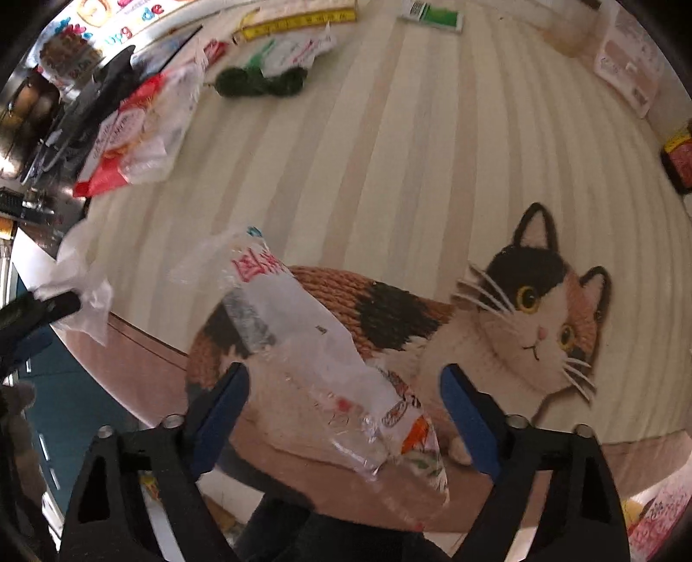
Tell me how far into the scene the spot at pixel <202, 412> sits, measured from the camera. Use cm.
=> Roughly 7.4 centimeters.
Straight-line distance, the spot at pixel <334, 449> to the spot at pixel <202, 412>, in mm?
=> Roughly 99 millimeters.
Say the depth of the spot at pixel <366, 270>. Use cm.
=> Roughly 15.5 centimeters.
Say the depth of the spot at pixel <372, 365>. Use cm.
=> Roughly 14.6 centimeters.
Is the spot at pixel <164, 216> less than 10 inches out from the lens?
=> Yes.
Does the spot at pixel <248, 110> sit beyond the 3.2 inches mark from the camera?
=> Yes.
